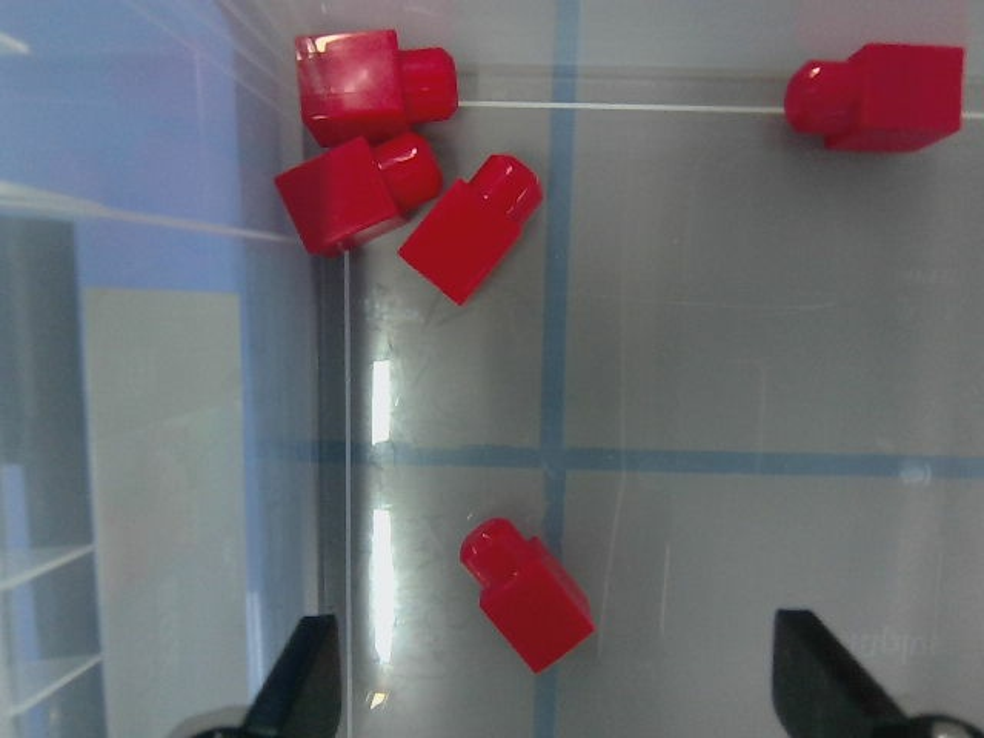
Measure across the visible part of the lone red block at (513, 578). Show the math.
Real size ≈ 6.1 cm
Edges: (474, 531), (572, 649)
Size in pixels = sqrt((572 - 474)^2 + (649 - 531)^2) = 153 px
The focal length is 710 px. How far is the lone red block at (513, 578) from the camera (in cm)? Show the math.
Distance from the camera = focal length * real size / size in pixels = 710 * 6.1 / 153 = 28.3 cm
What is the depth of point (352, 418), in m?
0.309
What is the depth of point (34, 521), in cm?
14.9
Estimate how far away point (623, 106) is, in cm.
29.3
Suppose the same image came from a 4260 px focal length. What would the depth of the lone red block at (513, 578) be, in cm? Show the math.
Distance from the camera = focal length * real size / size in pixels = 4260 * 6.1 / 153 = 169.8 cm
